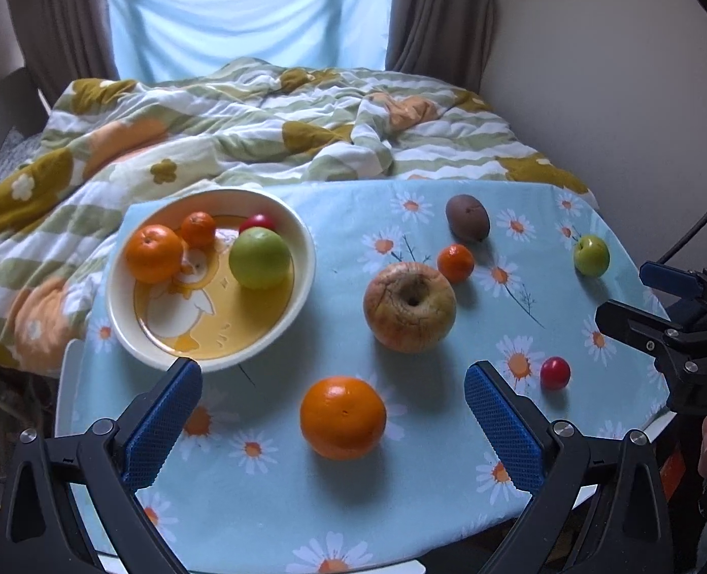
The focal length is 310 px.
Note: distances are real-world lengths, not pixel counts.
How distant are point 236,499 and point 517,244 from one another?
397mm

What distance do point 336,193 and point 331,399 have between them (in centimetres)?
25.3

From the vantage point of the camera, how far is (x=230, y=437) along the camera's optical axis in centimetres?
20.8

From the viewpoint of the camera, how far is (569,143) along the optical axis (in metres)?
0.796

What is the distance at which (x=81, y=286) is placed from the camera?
437mm

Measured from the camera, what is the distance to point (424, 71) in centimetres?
119.5

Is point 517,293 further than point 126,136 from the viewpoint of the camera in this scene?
No

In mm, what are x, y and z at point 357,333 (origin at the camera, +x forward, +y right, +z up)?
(269, 3, -40)

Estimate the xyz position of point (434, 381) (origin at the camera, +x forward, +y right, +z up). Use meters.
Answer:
(0.251, 0.069, -0.080)

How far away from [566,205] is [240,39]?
143.5 centimetres

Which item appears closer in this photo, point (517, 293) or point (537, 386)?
point (537, 386)

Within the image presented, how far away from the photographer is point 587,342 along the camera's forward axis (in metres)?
0.283

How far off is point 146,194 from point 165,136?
0.788 feet

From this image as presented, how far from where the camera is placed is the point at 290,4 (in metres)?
0.936

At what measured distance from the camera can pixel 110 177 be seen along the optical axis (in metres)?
0.533

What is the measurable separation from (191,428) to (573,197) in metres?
0.603

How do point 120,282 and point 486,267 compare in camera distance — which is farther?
point 486,267

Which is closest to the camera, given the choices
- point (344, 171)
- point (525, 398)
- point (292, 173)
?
point (525, 398)

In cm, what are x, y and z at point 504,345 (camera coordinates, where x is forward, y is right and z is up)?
(27.5, 14.6, -5.8)

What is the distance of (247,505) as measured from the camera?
0.591 feet

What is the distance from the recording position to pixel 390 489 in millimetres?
199

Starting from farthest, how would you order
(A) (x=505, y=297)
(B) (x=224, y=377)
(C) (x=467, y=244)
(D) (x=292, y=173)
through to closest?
(D) (x=292, y=173)
(C) (x=467, y=244)
(A) (x=505, y=297)
(B) (x=224, y=377)

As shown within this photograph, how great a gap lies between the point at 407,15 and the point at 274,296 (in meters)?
1.406
